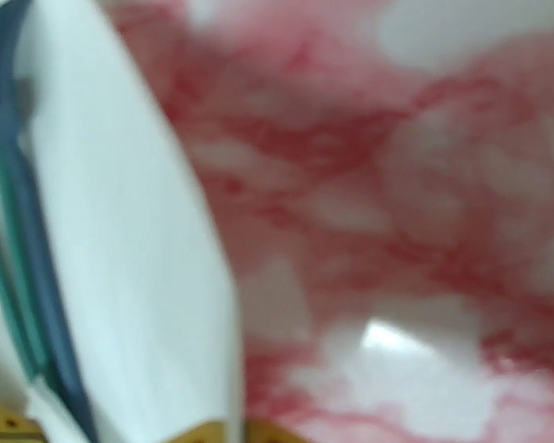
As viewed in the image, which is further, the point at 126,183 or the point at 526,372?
the point at 126,183

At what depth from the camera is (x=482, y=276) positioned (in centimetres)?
10.7

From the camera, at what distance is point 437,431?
120 millimetres

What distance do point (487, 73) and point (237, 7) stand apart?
0.190 ft

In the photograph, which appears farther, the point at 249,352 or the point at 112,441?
the point at 112,441

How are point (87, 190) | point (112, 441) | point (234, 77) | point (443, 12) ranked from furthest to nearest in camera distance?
point (112, 441) → point (87, 190) → point (234, 77) → point (443, 12)

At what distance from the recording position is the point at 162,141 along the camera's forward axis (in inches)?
5.08

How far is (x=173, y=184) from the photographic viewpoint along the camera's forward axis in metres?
0.13

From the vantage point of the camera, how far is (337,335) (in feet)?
0.41

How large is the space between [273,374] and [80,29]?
108 millimetres

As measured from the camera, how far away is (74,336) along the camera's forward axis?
16.3 cm

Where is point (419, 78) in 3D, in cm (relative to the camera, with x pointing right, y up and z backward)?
(3.0, 2.9, -10.1)

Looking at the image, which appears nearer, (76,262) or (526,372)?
(526,372)

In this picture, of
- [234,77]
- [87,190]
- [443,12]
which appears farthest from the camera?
[87,190]

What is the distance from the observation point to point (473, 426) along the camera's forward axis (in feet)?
0.38

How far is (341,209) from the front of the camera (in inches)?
4.58

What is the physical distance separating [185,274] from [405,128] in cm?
6.8

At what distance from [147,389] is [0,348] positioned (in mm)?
81

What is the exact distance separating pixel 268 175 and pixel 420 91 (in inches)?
1.59

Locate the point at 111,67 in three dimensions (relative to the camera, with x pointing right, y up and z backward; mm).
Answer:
(-44, 41, -130)

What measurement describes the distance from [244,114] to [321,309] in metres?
0.05

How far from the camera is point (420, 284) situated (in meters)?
0.11

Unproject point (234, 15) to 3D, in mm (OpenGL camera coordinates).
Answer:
(-9, 48, -114)
